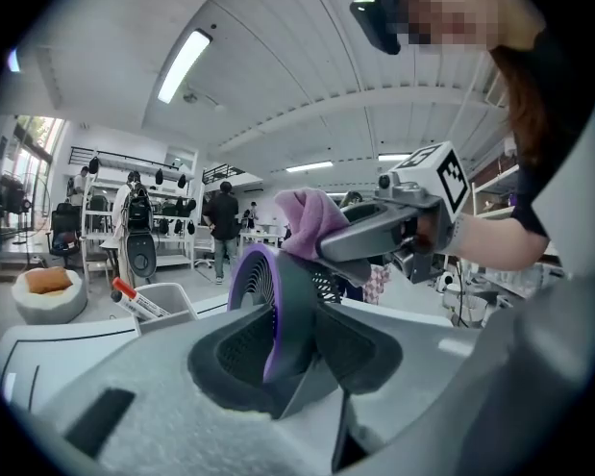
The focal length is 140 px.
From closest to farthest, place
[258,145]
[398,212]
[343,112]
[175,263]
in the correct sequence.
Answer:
[398,212] < [343,112] < [175,263] < [258,145]

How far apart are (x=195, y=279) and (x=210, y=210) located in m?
1.228

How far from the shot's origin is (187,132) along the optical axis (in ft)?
7.289

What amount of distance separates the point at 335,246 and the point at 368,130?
123.44 inches

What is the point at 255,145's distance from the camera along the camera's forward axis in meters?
3.030

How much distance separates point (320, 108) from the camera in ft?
5.500

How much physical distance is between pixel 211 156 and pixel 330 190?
4.198m

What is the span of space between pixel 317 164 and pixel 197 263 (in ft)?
11.488

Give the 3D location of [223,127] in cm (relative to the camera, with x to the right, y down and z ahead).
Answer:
(-148.2, -221.5, 226.3)

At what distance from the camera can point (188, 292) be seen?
1704mm

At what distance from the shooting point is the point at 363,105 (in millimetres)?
1446

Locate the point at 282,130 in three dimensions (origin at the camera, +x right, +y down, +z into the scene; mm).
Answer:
(-297, -2131, 2444)

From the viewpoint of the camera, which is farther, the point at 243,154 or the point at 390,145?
the point at 243,154

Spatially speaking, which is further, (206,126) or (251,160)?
(251,160)

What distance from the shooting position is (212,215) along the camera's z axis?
6.563ft

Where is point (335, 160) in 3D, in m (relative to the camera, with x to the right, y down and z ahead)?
(1.046, -2.094, 3.546)

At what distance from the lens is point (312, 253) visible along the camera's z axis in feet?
0.449

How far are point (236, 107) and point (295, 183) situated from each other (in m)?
3.274

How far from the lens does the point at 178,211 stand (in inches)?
86.83

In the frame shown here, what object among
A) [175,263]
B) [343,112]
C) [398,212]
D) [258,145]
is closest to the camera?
[398,212]

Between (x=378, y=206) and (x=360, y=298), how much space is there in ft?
6.267

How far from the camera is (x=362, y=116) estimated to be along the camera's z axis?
184.7cm

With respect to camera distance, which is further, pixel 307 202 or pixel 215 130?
pixel 215 130
